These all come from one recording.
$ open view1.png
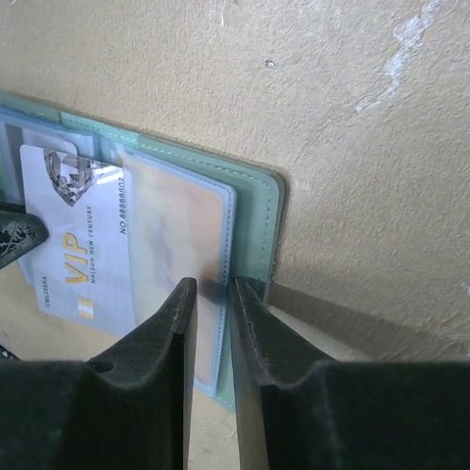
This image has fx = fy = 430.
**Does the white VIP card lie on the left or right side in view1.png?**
left

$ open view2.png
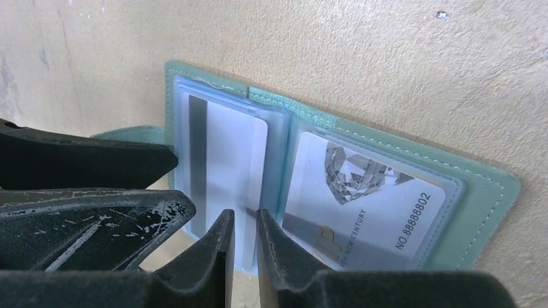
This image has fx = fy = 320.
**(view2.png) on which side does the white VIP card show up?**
right

